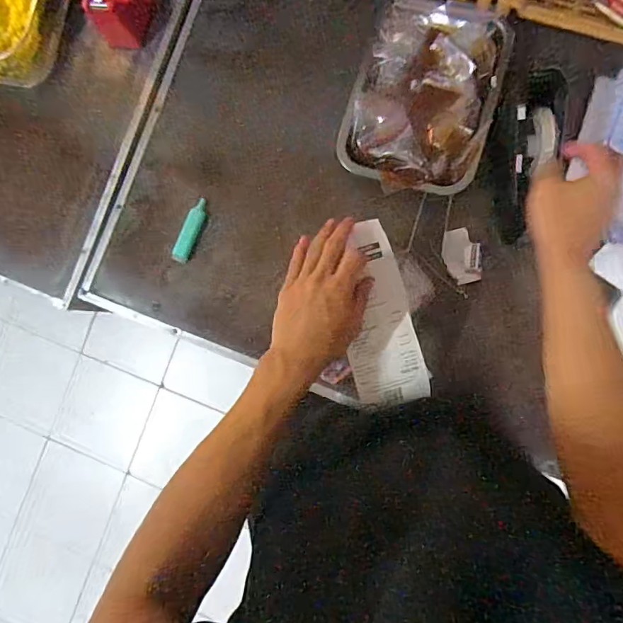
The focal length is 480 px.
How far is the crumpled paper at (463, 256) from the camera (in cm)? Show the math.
Edges: (461, 227), (461, 285)
Real size ≈ 8.0 cm
Size in the image = 285 - 227 = 58 px
Depth = focal length · real size / size in the image = 480 · 8.0 / 58 = 66.2 cm
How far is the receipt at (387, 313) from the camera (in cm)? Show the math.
Edges: (355, 223), (402, 402)
Real size ≈ 20.6 cm
Size in the image = √((402 - 355)² + (402 - 223)²) = 185 px
Depth = focal length · real size / size in the image = 480 · 20.6 / 185 = 53.4 cm
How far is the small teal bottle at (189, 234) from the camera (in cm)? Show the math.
Edges: (204, 198), (177, 262)
Real size ≈ 10.5 cm
Size in the image = √((204 - 177)² + (262 - 198)²) = 69 px
Depth = focal length · real size / size in the image = 480 · 10.5 / 69 = 73.0 cm
